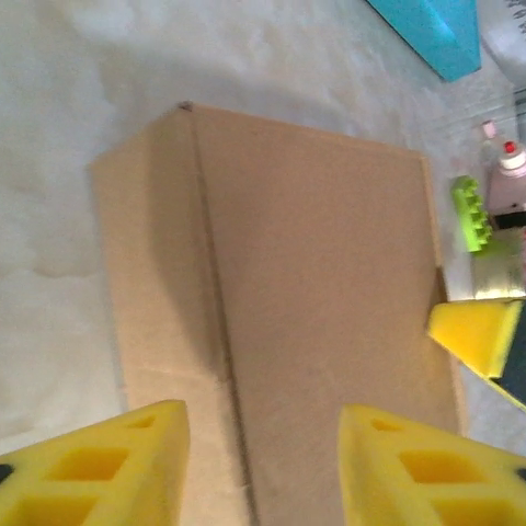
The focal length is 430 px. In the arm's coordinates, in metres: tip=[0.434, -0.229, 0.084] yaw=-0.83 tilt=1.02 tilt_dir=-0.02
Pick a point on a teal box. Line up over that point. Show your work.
Teal box: pixel (439, 27)
Going straight down, the gripper lands at: (201, 415)
Error right in the picture ≈ 0.227 m
Error up in the picture ≈ 0.263 m
Picture right, in the arm's axes = (cos(yaw), sin(yaw)) = (cos(-0.83), sin(-0.83)) = (0.675, -0.738)
Picture up, in the arm's axes = (-sin(yaw), cos(yaw)) = (0.738, 0.675)
Move = error right × picture right + error up × picture up = 0.227 × (0.675, -0.738) + 0.263 × (0.738, 0.675) = (0.347, 0.010) m
Target = tip + move = (0.434, -0.229) + (0.347, 0.010) = (0.781, -0.219) m
Length of the move = √(0.347² + 0.010²) = 0.347 m
Lined up before the move (within 0.02 m)? 0.347 ≥ 0.02, so no
